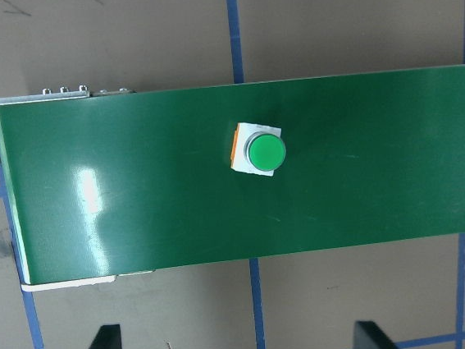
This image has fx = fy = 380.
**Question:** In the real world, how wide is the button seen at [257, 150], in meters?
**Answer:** Approx. 0.03 meters

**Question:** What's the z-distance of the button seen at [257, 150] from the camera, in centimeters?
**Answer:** Approx. 28 centimeters

